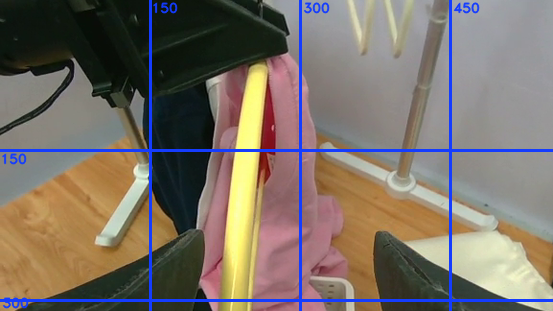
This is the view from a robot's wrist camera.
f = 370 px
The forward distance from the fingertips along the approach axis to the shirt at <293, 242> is 12 cm.
